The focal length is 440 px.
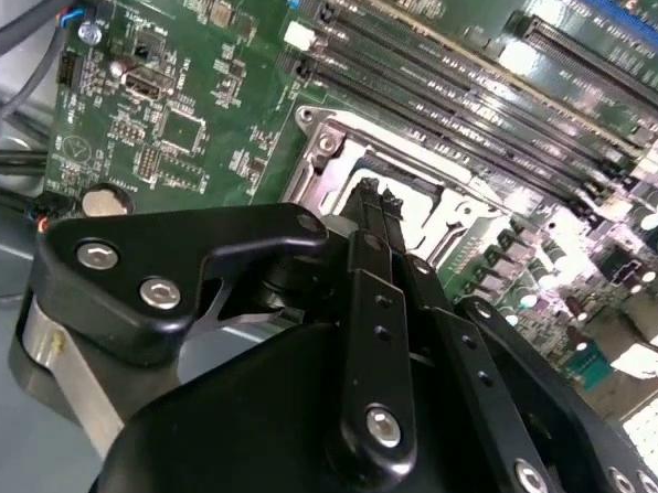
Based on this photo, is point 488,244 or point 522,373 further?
point 488,244

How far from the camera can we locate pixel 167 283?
0.07 meters

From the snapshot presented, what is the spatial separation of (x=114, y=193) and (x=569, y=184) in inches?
8.02

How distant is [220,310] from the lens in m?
0.10

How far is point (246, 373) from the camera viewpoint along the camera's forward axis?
7.0cm

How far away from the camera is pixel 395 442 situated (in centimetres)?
6.2

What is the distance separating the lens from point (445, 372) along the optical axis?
0.278 feet

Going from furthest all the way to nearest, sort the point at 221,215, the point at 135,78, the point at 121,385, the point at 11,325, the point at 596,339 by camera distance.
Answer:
1. the point at 596,339
2. the point at 11,325
3. the point at 135,78
4. the point at 221,215
5. the point at 121,385

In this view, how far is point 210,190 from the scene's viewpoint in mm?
201

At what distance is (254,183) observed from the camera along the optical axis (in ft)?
0.65

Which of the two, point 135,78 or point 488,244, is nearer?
point 135,78

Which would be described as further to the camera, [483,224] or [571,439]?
[483,224]

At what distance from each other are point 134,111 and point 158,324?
0.476ft

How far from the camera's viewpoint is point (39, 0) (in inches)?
6.83

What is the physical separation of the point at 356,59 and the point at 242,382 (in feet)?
0.45

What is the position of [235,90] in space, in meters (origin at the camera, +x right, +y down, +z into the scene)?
(-0.038, -0.063, 0.177)

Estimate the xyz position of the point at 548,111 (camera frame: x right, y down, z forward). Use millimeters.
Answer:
(89, -55, 176)

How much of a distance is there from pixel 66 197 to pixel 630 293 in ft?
0.94

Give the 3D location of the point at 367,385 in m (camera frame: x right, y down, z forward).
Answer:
(0.006, 0.022, 0.068)

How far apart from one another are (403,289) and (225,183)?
0.11m

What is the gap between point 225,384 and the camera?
0.07 m

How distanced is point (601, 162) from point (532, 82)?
4.8 centimetres

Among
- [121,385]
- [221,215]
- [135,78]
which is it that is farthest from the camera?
[135,78]
